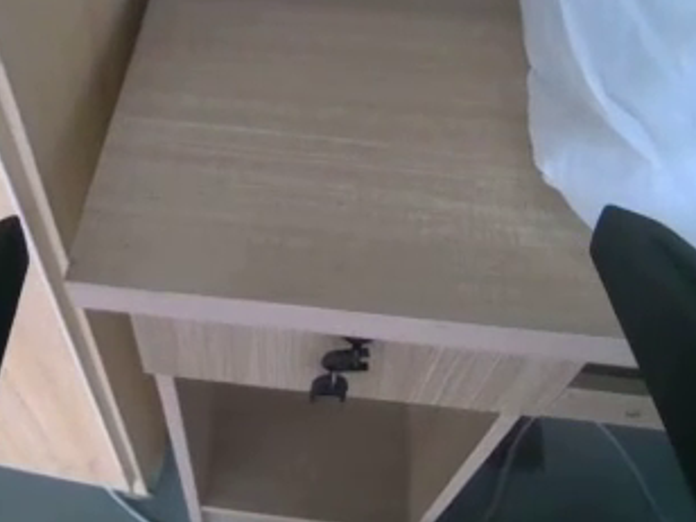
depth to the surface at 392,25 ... 22 inches
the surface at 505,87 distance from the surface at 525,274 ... 6 inches
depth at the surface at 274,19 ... 21 inches
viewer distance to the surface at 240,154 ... 18 inches
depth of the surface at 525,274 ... 17 inches
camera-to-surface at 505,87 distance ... 21 inches
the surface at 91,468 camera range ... 34 inches
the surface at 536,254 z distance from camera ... 18 inches
